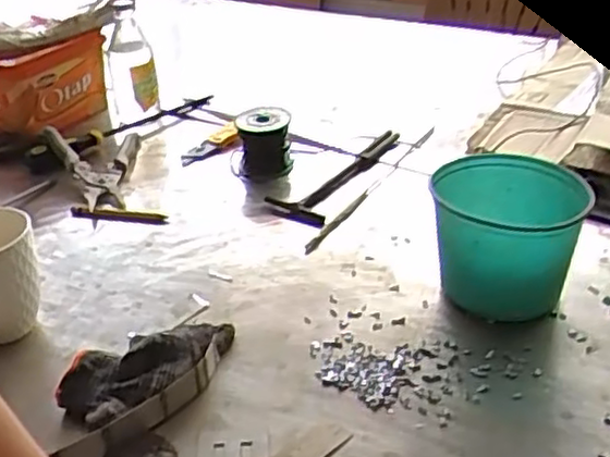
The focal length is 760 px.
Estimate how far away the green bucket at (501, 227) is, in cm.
68.3
